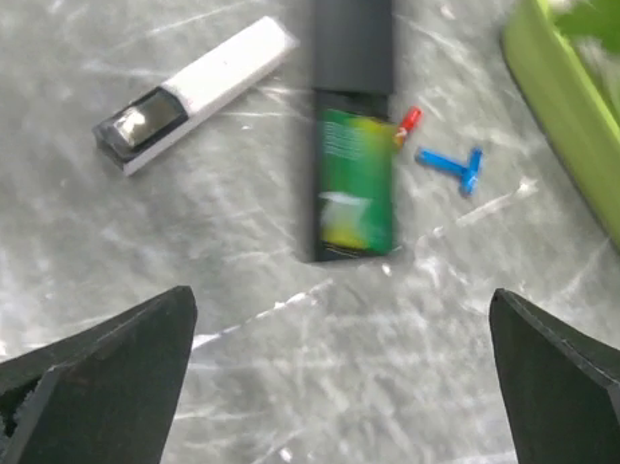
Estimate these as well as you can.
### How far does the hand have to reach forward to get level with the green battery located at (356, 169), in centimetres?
4.3 cm

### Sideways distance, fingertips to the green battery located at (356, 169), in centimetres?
0.4 cm right

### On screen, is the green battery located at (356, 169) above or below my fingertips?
above

